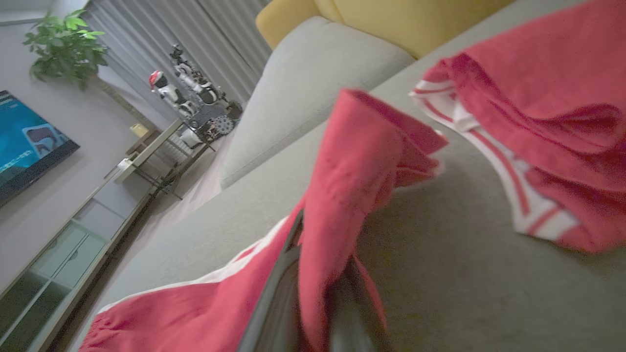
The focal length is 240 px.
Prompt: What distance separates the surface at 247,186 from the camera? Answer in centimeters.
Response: ~35.9 cm

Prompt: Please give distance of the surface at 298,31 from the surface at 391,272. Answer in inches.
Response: ~89.9 in

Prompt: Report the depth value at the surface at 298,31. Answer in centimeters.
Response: ~194.5 cm

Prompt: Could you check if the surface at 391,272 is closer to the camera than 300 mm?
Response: yes

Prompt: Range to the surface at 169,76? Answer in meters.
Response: ~3.259 m

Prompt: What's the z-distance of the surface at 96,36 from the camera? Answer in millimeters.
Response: ~2560 mm

